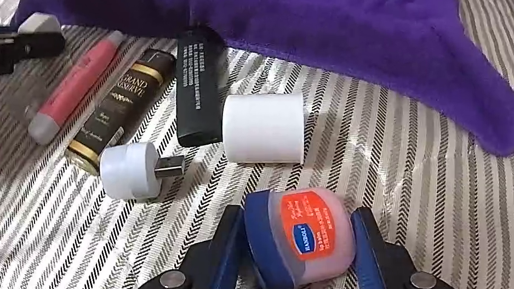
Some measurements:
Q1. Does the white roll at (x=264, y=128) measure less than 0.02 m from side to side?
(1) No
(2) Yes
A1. 1

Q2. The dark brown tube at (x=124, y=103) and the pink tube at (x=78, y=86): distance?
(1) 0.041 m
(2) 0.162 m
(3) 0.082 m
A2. 1

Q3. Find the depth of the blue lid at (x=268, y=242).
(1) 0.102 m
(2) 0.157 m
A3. 1

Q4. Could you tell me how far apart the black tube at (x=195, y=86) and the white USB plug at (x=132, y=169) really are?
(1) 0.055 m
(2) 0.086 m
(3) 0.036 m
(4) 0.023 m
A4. 1

